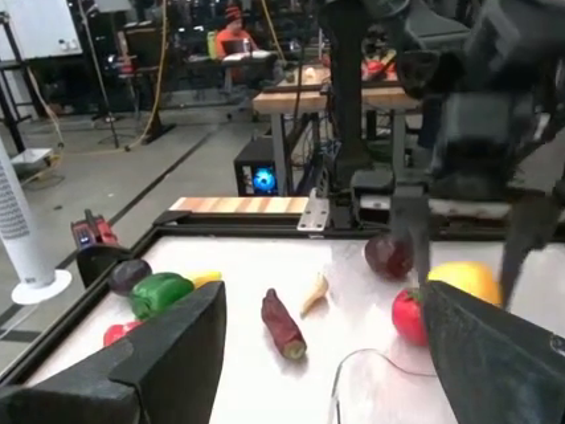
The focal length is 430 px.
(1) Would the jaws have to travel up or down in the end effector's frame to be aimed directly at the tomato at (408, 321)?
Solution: Down
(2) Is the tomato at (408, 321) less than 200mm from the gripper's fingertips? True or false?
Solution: False
